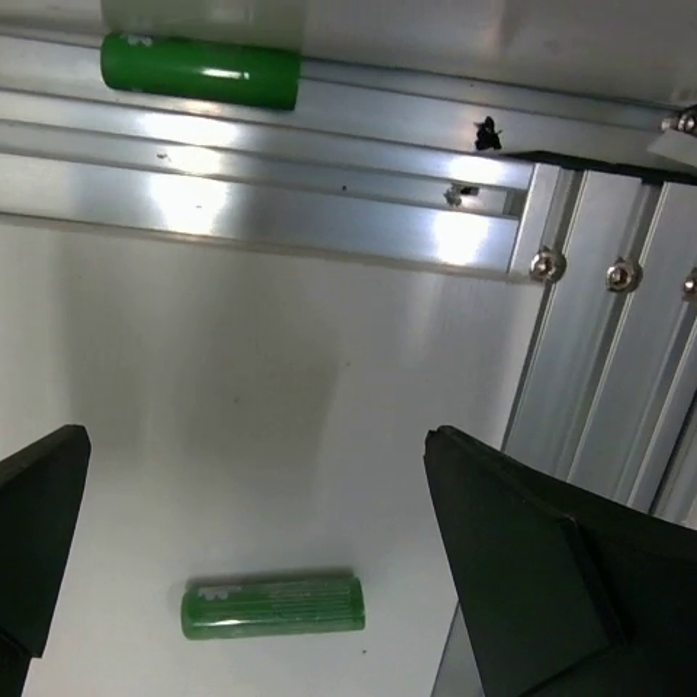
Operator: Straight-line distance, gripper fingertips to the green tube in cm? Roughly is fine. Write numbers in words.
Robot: ten centimetres
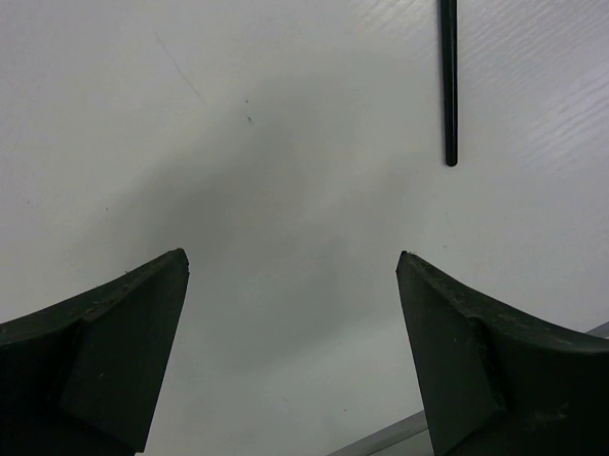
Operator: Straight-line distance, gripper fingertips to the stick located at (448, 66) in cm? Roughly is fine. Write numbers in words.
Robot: eleven centimetres
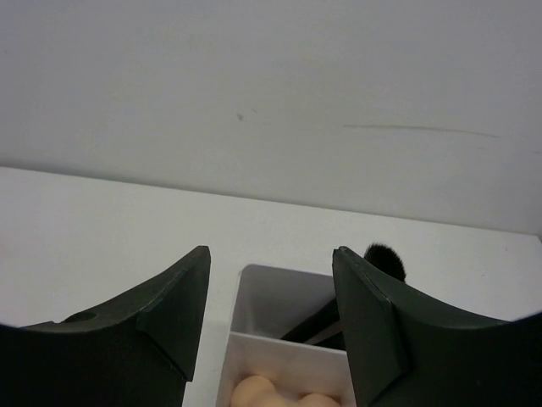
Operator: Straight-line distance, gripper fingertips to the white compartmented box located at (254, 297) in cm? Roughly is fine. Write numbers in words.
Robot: fourteen centimetres
